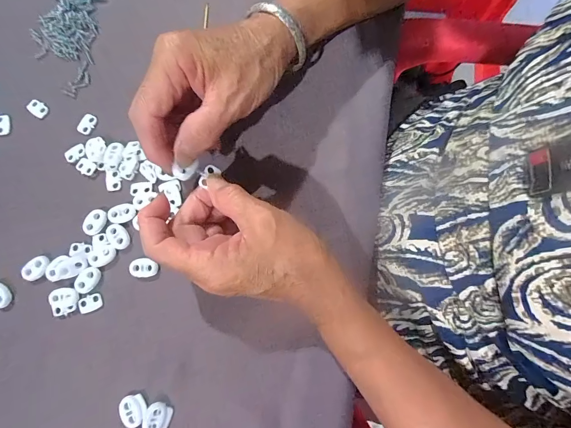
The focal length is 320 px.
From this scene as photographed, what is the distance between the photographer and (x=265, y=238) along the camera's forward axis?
0.643 feet

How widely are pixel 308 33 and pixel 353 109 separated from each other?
7.9 cm

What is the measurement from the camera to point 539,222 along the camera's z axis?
0.17 metres

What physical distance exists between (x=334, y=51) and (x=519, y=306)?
249 mm

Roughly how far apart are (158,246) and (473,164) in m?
0.22

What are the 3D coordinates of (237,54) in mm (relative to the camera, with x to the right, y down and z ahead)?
(-30, -101, 202)

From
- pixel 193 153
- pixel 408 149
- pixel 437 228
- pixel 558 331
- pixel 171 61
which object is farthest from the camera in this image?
pixel 408 149

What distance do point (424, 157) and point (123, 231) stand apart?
0.26m

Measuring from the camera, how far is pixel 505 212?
19.3 centimetres

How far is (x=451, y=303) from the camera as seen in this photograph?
24.1 cm

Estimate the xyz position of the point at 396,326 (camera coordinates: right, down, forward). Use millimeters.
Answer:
(101, 102, 290)

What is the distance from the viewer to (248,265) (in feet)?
0.64

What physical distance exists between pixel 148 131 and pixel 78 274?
0.14m

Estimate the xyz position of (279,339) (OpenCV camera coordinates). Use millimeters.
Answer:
(-5, 100, 255)

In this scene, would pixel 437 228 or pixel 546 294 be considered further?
pixel 437 228

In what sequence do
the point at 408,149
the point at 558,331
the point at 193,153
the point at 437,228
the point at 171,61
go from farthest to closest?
the point at 408,149 → the point at 437,228 → the point at 193,153 → the point at 171,61 → the point at 558,331

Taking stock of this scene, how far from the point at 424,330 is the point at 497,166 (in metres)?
0.15

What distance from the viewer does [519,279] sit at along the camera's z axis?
0.18 m

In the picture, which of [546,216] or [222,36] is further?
[222,36]

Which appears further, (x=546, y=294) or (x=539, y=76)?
(x=539, y=76)

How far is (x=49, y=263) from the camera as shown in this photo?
260mm

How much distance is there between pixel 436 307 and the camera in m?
0.25

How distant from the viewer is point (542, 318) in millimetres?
167
